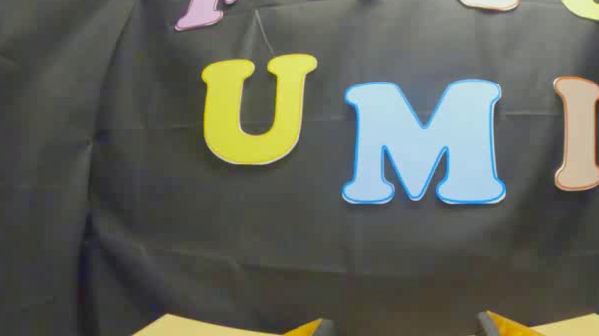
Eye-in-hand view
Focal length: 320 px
<question>Estimate the camera's range to the spot at [323, 278]. Give it in centimetres.</question>
<answer>About 56.9 centimeters</answer>
<question>Estimate the camera's range to the spot at [467, 68]. Give it in centimetres.</question>
<answer>About 50.3 centimeters</answer>
<question>Estimate the camera's range to the spot at [309, 130]. Give it in centimetres.</question>
<answer>About 58.8 centimeters</answer>
<question>Estimate the camera's range to the spot at [290, 252]. Give it in centimetres.</question>
<answer>About 59.0 centimeters</answer>
<question>Estimate the camera's range to the spot at [489, 198]. Give it in centimetres.</question>
<answer>About 47.3 centimeters</answer>
<question>Estimate the camera's range to the spot at [522, 270]. Give it in centimetres.</question>
<answer>About 45.2 centimeters</answer>
